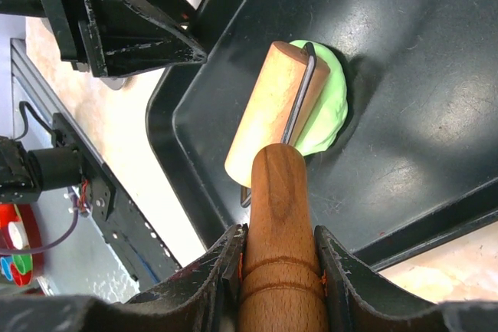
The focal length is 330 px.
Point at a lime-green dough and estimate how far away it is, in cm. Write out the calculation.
Position in the image: (325, 122)
Endpoints: (317, 152), (333, 53)
Apparent size = √((333 - 317)² + (152 - 53)²) = 100 px
Actual size ≈ 6.5 cm
Depth = focal length · actual size / apparent size = 330 · 6.5 / 100 = 21.4 cm
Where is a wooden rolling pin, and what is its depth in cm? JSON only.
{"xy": [282, 327], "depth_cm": 9.2}
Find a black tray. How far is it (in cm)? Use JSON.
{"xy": [478, 133], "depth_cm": 18.3}
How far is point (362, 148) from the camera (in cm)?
22.8
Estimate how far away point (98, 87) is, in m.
0.447
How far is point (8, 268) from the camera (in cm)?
83.1
